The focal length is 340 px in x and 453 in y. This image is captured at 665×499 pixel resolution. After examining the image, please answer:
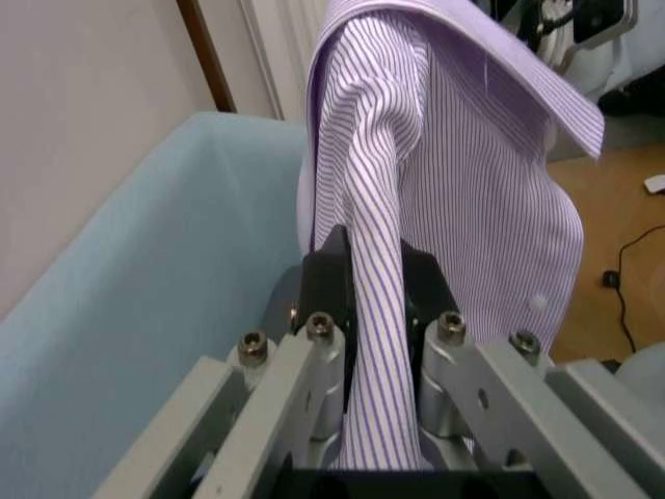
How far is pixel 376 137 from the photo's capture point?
13.8 cm

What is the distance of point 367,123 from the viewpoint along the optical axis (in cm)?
14.0

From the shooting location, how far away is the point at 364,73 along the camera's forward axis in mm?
150

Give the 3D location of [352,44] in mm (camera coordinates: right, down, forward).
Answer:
(10, -70, 152)

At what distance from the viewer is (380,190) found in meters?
0.126

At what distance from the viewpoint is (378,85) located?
145 mm

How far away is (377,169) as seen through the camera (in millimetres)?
130

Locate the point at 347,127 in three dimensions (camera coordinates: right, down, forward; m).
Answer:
(0.008, -0.042, 0.154)

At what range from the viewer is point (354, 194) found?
0.417ft

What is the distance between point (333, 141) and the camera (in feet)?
0.524

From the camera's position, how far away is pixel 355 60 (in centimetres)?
15.1
